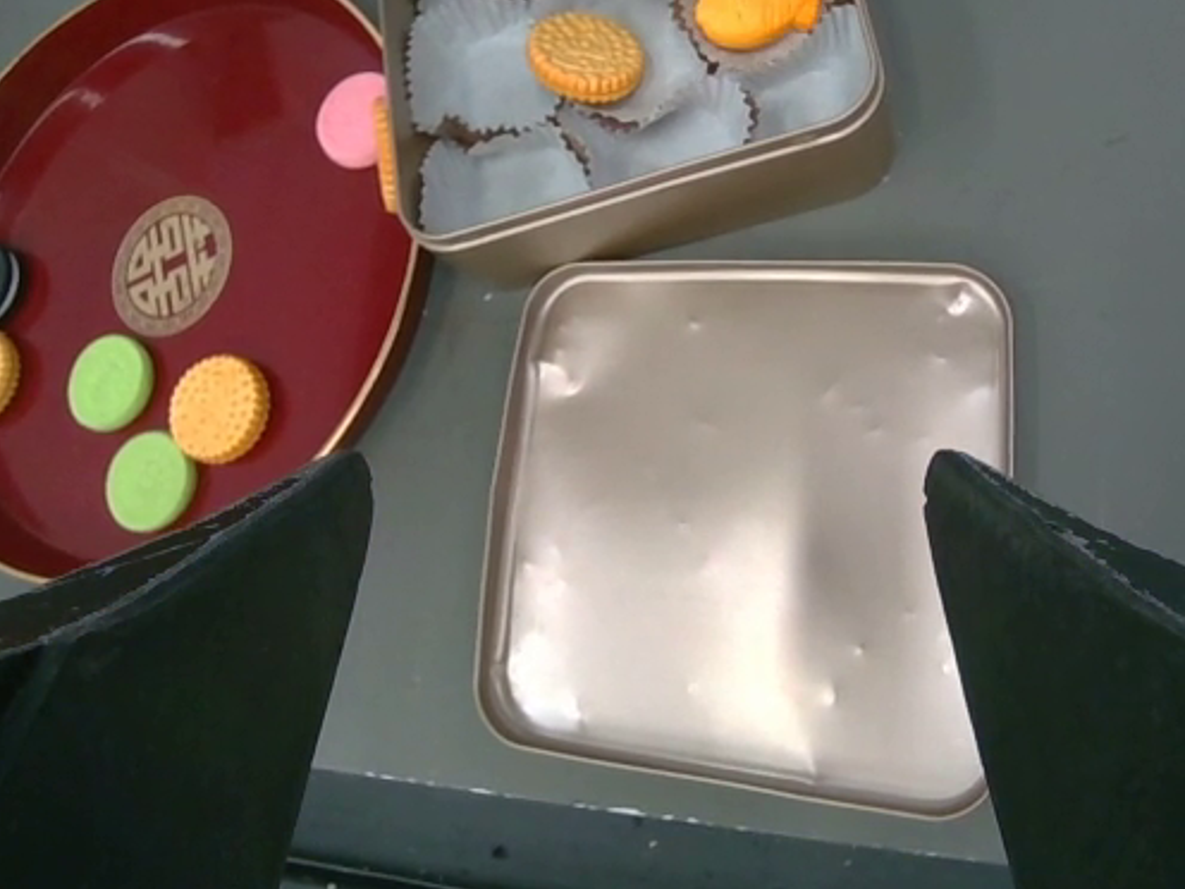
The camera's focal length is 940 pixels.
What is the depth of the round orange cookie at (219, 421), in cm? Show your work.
Actual size ≈ 4.8 cm
Endpoints: (219, 357), (219, 464)
Apparent size = 464 - 357 = 107 px
Depth = focal length × actual size / apparent size = 940 × 4.8 / 107 = 42.2 cm
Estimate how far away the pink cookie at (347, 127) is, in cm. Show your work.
Actual size ≈ 4.4 cm
Endpoints: (343, 165), (355, 75)
Apparent size = √((355 - 343)² + (165 - 75)²) = 91 px
Depth = focal length × actual size / apparent size = 940 × 4.4 / 91 = 45.5 cm
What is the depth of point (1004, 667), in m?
0.116
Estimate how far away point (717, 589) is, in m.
0.341
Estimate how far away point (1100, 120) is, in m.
0.343
